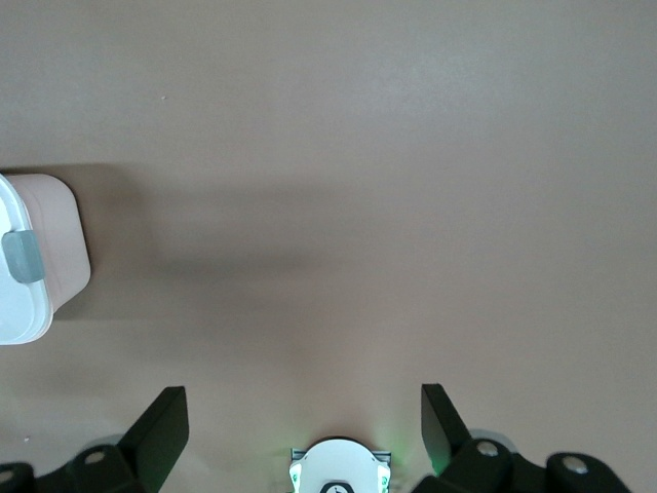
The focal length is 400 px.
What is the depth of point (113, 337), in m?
0.69
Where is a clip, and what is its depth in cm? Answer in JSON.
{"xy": [21, 258], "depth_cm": 47.8}
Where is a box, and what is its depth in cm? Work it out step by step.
Pixel: (51, 236)
Opposite edges: (45, 175), (45, 332)
Size in the image = 332 - 175 = 157 px
Real size ≈ 22.3 cm
Depth = focal length · real size / size in the image = 400 · 22.3 / 157 = 56.8 cm
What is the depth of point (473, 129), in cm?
55.7
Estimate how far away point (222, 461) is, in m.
0.76
